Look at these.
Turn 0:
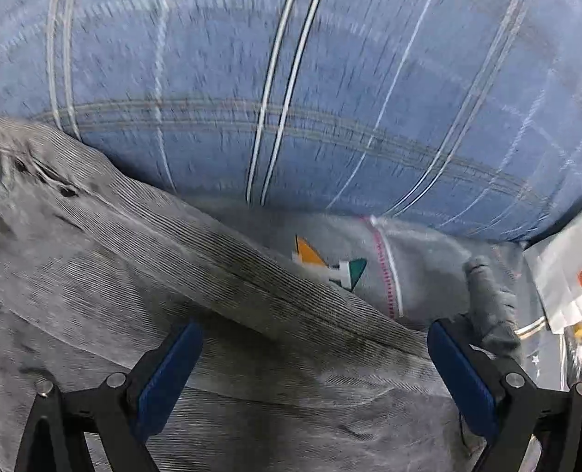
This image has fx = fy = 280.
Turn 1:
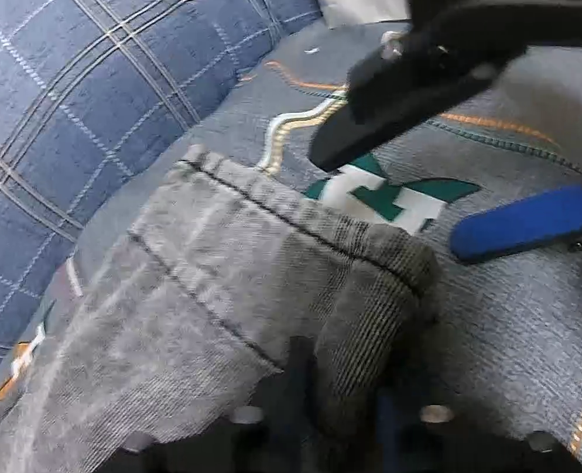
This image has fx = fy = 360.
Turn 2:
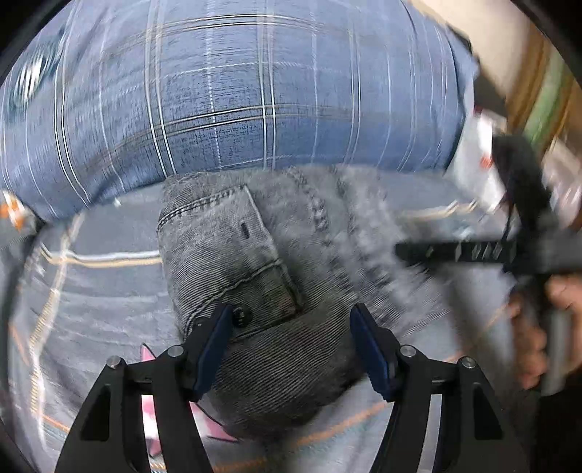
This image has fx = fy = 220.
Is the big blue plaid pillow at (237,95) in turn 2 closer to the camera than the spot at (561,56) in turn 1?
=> No
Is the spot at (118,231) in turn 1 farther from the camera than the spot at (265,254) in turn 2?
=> Yes
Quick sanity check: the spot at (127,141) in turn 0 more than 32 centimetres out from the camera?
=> No
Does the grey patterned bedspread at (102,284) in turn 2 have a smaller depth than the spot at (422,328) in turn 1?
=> No
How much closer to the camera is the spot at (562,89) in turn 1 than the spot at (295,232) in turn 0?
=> 11 centimetres
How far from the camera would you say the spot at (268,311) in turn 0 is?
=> 16 centimetres
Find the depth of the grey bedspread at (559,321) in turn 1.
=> 11 centimetres
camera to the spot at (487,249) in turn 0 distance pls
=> 36 centimetres
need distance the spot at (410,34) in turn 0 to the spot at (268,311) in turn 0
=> 20 centimetres
